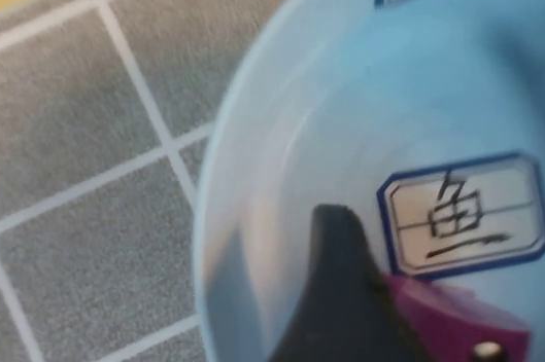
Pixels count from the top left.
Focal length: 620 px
Q: Before I go further, how long is the white label?
1: 0.4 in
2: 2.6 in
3: 0.8 in
4: 1.4 in
A: 4
Q: Tell me the width of the white label in the real world.
1: 0.9 in
2: 2.0 in
A: 1
Q: If you stretched a string from the bowl at x=316, y=74 straight to the white label at x=466, y=213, how long would it be?
1: 1.9 in
2: 2.8 in
A: 1
